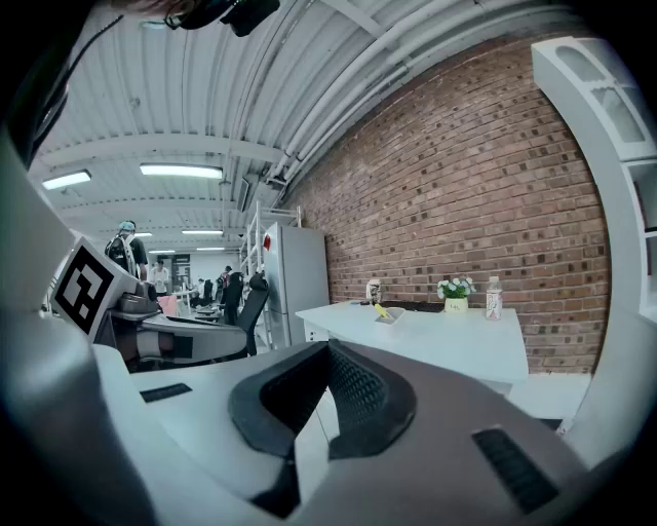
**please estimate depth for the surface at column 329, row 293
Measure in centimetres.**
170.5 cm

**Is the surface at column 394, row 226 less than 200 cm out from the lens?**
yes

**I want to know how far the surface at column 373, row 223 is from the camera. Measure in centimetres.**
119.7 cm

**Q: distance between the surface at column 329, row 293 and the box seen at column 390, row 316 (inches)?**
44.9 in

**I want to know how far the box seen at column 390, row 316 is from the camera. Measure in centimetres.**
60.0 cm

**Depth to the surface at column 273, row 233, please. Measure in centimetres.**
136.4 cm

